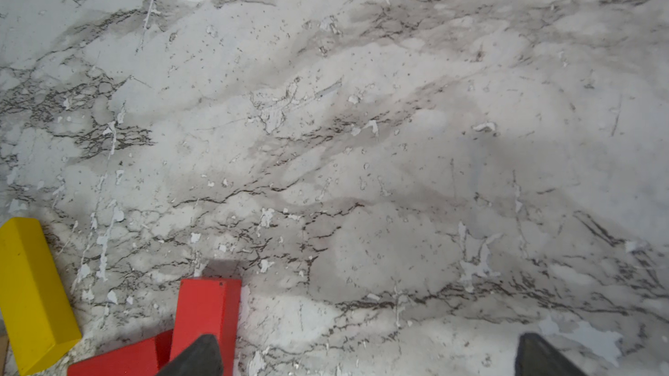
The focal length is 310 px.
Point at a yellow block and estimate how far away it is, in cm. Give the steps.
Position in the image: (33, 302)
Edge pixels: (10, 219), (53, 364)
Size in pixels = sqrt((53 - 10)^2 + (364 - 219)^2) = 151 px
Actual size ≈ 9.1 cm
Distance from the camera = focal length * actual size / size in pixels = 310 * 9.1 / 151 = 18.7 cm
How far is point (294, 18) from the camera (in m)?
0.205
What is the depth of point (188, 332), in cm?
16.2
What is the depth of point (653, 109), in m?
0.150
